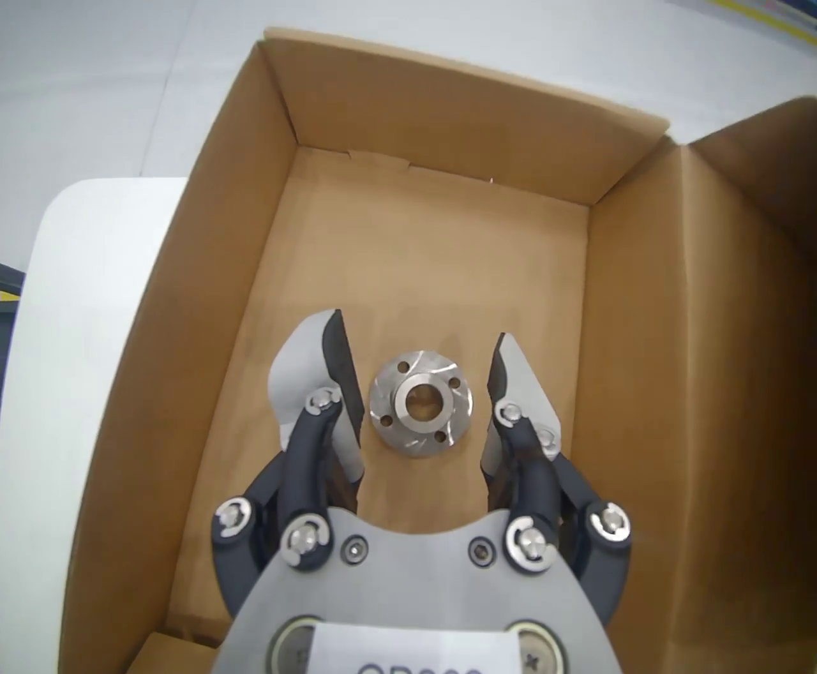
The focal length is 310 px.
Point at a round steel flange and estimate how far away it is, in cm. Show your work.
Pixel: (421, 401)
Edge pixels: (395, 359), (444, 448)
Size in pixels = √((444 − 395)² + (448 − 359)²) = 102 px
True size ≈ 5.5 cm
Depth = focal length × true size / size in pixels = 310 × 5.5 / 102 = 16.7 cm
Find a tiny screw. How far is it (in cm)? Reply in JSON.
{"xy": [355, 548], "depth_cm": 6.4}
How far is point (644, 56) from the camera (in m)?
0.30
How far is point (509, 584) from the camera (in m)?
0.06
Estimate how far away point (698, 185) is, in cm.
14.3
